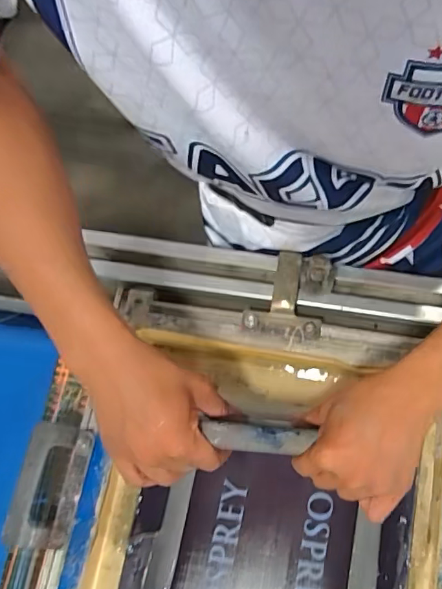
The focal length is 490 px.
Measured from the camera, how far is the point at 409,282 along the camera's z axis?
19.77 inches

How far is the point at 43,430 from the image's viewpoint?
46.3 cm

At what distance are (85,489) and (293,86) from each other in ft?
1.228

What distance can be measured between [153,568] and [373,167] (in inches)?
15.36

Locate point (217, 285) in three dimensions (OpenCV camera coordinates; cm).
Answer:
(0.2, 0.0, 54.7)

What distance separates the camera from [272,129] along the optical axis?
0.325m

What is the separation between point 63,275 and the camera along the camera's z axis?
0.362m

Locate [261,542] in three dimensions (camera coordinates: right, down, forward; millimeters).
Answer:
(38, 238, 420)

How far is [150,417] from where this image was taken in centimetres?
34.9

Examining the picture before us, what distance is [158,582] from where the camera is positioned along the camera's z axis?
423 millimetres

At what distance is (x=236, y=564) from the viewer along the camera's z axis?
416 millimetres

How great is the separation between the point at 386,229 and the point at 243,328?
16.9 cm

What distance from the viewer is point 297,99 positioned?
0.936ft

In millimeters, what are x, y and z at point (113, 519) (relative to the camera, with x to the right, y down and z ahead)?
(-101, 220, 454)

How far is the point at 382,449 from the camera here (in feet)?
1.014

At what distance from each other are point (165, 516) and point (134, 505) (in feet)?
0.107

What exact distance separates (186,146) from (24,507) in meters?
0.328
